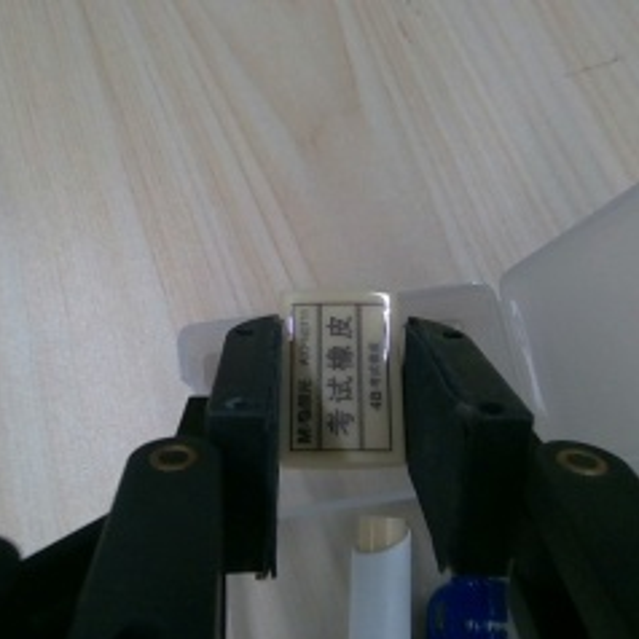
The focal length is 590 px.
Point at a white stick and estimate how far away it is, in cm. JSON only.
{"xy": [382, 565], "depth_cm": 12.4}
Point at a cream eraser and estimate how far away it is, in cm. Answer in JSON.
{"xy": [336, 382], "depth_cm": 9.7}
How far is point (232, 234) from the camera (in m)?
0.157
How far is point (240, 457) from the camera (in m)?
0.072
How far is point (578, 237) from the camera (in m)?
0.152
